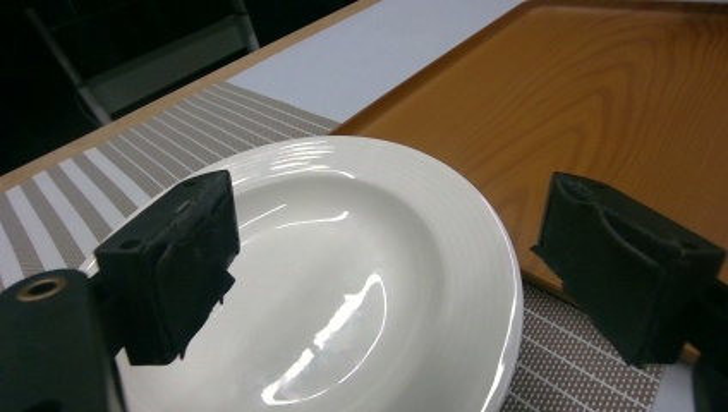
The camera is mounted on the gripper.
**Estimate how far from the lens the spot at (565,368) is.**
The camera is 14.9 centimeters from the spot at (565,368).

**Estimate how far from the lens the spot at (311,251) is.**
The camera is 21.0 centimeters from the spot at (311,251).

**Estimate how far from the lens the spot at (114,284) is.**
The camera is 6.6 centimeters from the spot at (114,284).

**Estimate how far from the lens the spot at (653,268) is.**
The camera is 6.4 centimeters from the spot at (653,268).

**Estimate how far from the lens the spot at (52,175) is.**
The camera is 34.1 centimeters from the spot at (52,175).

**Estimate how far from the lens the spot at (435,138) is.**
The camera is 27.6 centimeters from the spot at (435,138).

